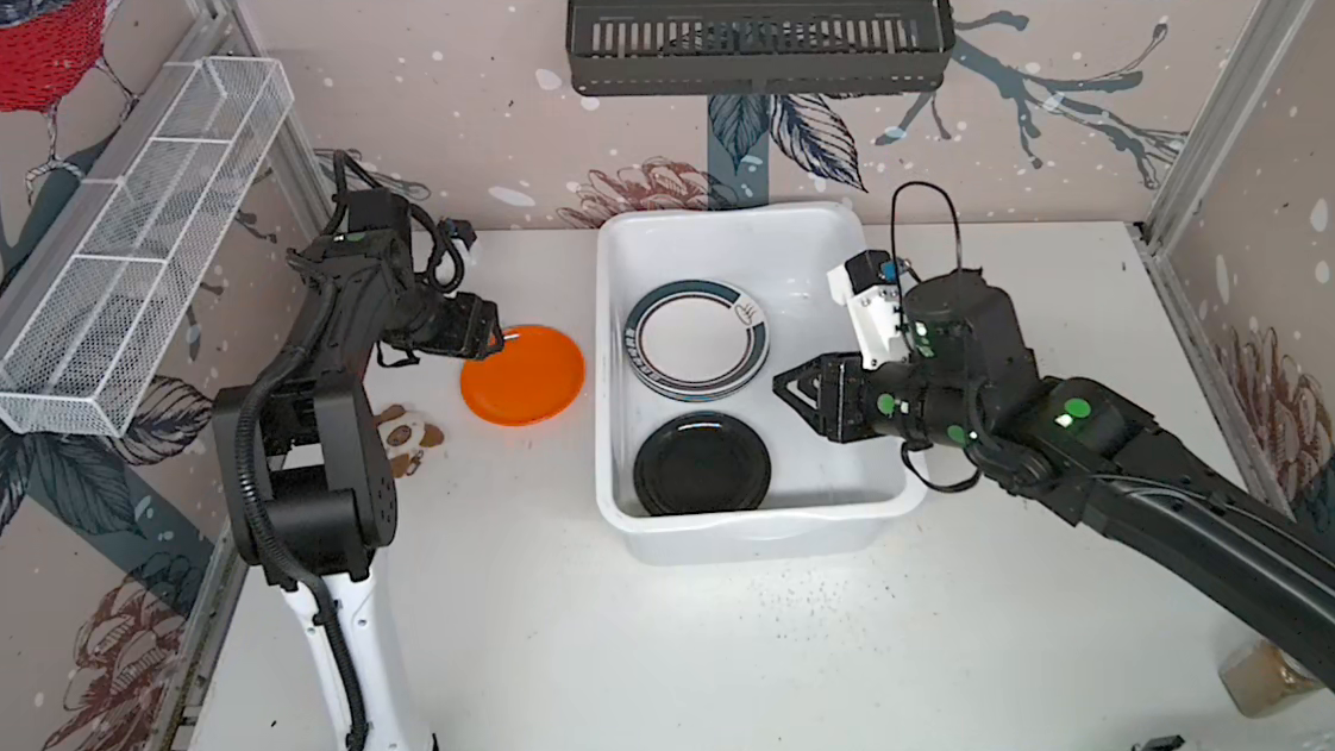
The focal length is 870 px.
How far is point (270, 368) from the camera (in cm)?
59.5
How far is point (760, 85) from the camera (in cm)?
91.0
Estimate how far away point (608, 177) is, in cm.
121.9
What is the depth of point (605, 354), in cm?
92.2
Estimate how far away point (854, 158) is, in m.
1.198
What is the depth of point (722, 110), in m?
1.129
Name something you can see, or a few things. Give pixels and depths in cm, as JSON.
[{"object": "white wire mesh shelf", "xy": [213, 117], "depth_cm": 92.6}]
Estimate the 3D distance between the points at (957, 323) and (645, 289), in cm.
60.3
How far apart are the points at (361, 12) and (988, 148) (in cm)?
81.8
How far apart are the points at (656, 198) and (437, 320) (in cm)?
43.8
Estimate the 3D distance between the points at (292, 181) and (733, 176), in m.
0.601
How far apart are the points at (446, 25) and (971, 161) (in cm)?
71.0
